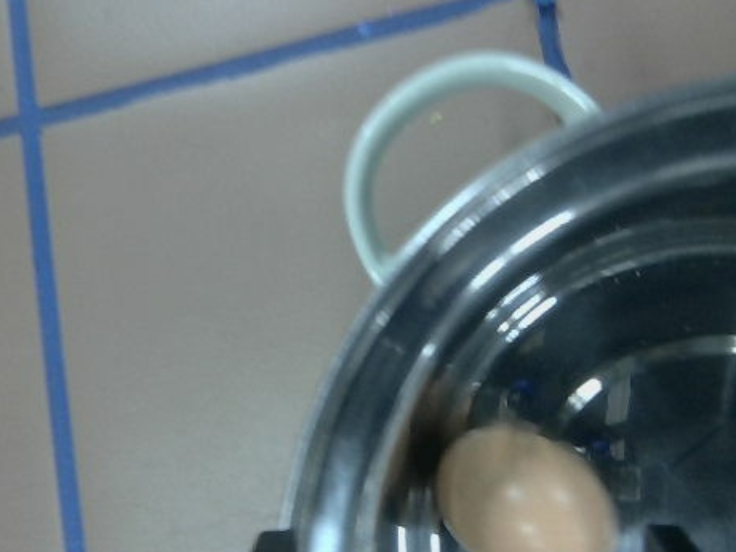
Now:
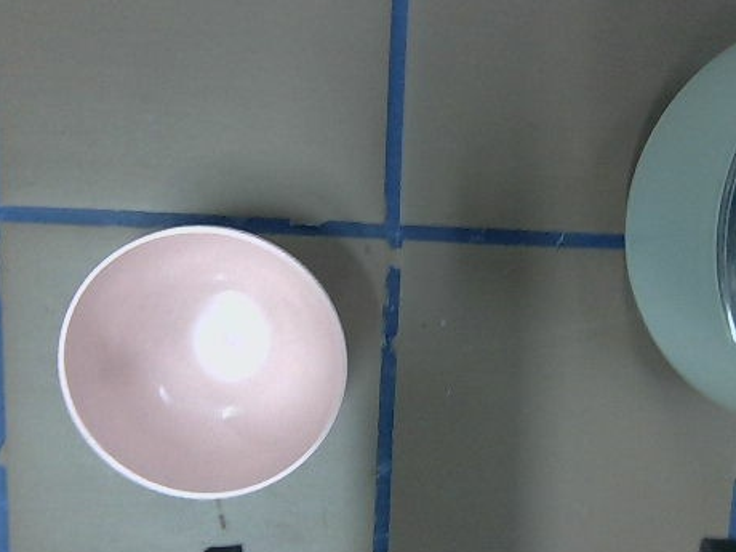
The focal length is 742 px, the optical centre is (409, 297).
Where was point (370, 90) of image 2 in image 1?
[33, 460]
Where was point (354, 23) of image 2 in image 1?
[4, 381]
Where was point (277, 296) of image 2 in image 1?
out of view
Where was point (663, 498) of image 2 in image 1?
out of view
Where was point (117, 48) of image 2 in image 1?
out of view
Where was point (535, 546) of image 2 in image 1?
out of view
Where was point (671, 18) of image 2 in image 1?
hidden
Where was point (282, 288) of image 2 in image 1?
out of view
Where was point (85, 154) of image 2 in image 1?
out of view
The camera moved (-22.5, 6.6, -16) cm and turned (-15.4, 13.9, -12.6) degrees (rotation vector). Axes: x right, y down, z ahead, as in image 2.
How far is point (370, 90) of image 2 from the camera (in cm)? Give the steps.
Same point in image 1: (33, 460)
Lens distortion: small
Corrected for the turn = (33, 460) rotated by (15.4, -13.9, 12.6) degrees = (-235, 147)
Parallax in x = -235 − 370 = -605 px
Pixels from centre = -235 − 409 = -644 px
Depth = (focal length × move right − pixels from centre × move ahead) / parallax = (742 × (-22.5) − (-644) × (-16)) / (-605) = (-16695 − 10304) / (-605) = -26999 / (-605) = 44.6 cm
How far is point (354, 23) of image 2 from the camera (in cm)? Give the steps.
Same point in image 1: (4, 381)
Lens distortion: small
Corrected for the turn = (4, 381) rotated by (15.4, -13.9, 12.6) degrees = (-273, 43)
Parallax in x = -273 − 354 = -627 px
Pixels from centre = -273 − 409 = -682 px
Depth = (focal length × move right − pixels from centre × move ahead) / parallax = (742 × (-22.5) − (-682) × (-16)) / (-627) = (-16695 − 10912) / (-627) = -27607 / (-627) = 44.0 cm
